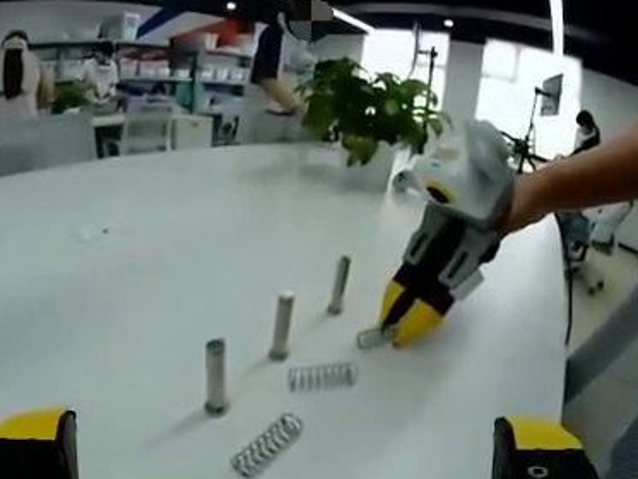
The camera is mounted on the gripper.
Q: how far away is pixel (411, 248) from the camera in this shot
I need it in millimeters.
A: The camera is 341 millimeters from pixel (411, 248).
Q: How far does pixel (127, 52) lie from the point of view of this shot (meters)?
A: Its depth is about 3.988 meters.
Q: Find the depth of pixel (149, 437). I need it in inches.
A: It's about 7.2 inches away.
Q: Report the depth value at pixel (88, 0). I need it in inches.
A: 132.4 inches from the camera.
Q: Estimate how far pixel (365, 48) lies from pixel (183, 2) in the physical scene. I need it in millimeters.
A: Straight line: 2964 millimeters.
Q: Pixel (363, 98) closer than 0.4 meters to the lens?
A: No
